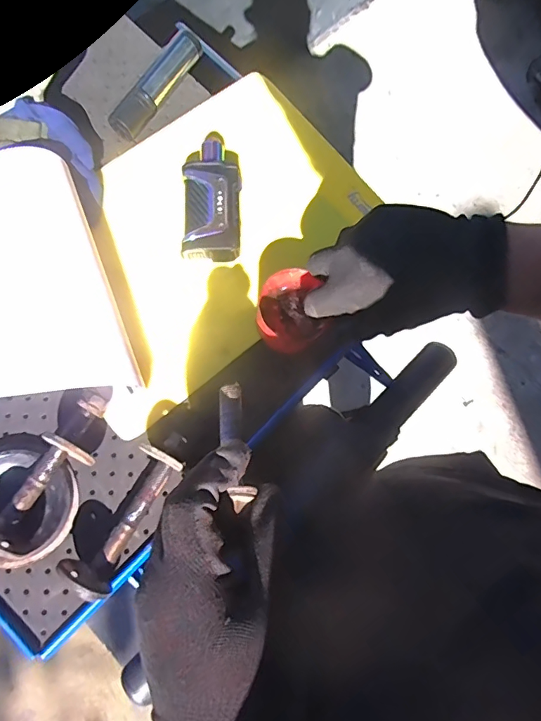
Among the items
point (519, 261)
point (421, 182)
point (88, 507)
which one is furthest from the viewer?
point (421, 182)

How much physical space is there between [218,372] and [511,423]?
123.4cm

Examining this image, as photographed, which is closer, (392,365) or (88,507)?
(88,507)

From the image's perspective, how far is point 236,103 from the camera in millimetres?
485

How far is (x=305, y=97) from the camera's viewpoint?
154.4cm

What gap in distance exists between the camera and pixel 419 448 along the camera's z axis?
136.6 cm

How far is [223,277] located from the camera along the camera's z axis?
0.438 meters

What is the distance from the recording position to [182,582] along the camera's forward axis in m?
0.212

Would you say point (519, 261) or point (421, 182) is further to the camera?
point (421, 182)

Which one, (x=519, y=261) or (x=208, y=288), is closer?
(x=519, y=261)

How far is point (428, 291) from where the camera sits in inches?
12.95

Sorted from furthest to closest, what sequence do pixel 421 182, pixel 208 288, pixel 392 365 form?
pixel 421 182 → pixel 392 365 → pixel 208 288

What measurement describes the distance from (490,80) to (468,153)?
0.317m

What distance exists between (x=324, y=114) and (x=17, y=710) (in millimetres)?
1936

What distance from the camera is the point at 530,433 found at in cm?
136.6

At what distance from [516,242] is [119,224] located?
34.4 centimetres

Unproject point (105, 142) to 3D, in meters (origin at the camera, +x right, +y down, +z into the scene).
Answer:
(-0.169, -0.223, 0.468)

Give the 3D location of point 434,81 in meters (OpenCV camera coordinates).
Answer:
(0.591, -1.007, 1.651)

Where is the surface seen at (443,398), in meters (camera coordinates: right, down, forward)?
(0.528, 0.117, 1.395)

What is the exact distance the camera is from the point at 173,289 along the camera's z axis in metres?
0.434

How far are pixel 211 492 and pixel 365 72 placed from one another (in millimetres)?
1829

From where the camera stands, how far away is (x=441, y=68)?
166.1cm

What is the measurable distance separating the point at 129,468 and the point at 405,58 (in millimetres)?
1854
